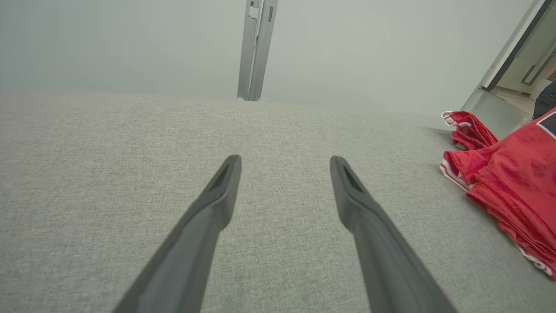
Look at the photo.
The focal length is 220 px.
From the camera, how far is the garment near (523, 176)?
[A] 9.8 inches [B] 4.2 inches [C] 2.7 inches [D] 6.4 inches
A
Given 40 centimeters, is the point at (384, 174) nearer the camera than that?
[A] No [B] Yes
B
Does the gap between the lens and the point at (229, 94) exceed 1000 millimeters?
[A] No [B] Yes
A
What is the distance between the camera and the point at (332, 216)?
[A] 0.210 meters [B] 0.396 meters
A
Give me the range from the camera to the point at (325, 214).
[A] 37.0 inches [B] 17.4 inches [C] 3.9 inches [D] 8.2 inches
D
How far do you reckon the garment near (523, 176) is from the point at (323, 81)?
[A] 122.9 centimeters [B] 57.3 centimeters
B
